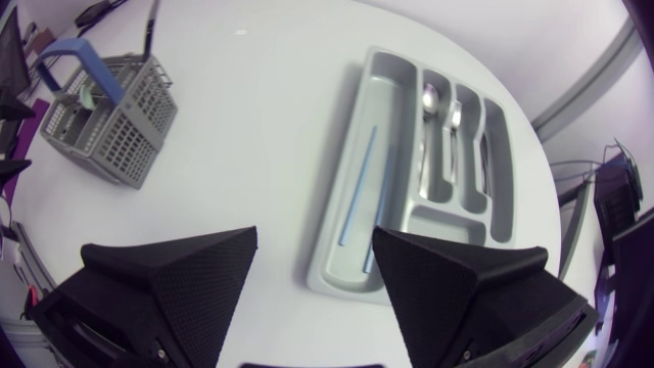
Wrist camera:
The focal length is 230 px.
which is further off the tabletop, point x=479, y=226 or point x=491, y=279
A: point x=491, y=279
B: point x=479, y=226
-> A
